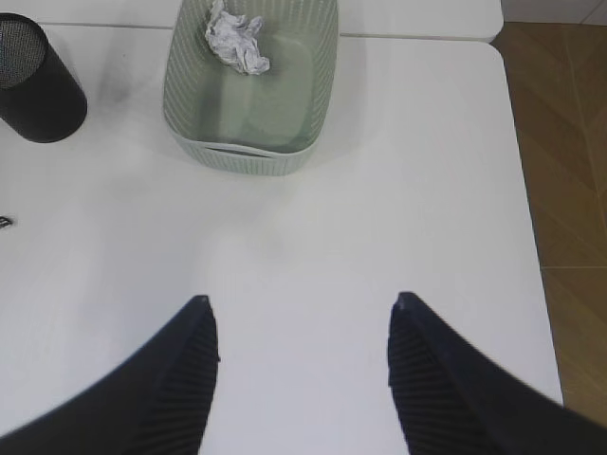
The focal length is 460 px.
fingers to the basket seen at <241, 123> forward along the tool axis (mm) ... 414
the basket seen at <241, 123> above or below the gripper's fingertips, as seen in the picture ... above
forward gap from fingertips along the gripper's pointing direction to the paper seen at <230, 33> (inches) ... 17
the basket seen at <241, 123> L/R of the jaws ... left
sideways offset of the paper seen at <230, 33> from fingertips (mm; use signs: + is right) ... -65
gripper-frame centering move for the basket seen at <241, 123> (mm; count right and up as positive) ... [-59, -55]
